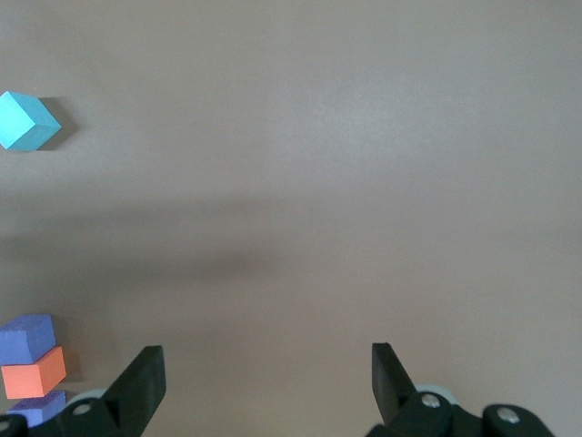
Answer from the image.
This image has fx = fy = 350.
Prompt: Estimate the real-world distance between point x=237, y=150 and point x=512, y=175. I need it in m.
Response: 0.446

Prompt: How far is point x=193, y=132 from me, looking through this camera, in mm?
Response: 566

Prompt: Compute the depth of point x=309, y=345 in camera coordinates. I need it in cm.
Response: 63.0

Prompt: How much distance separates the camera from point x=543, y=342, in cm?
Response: 61.7

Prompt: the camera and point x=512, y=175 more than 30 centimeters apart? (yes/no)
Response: yes

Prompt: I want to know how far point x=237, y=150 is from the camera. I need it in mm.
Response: 570

